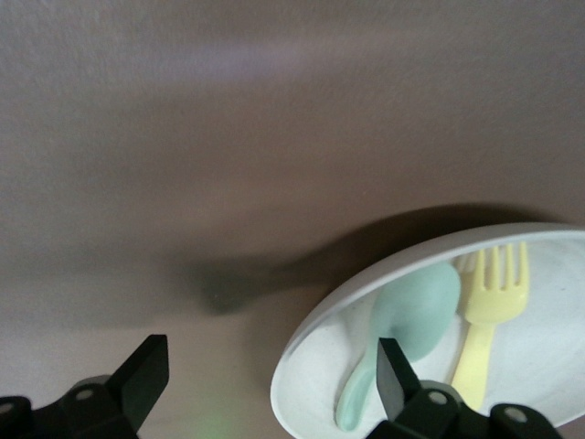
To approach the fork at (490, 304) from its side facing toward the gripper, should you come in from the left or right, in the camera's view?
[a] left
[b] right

[a] left

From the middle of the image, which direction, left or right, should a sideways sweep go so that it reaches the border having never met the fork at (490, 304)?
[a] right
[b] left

[b] left

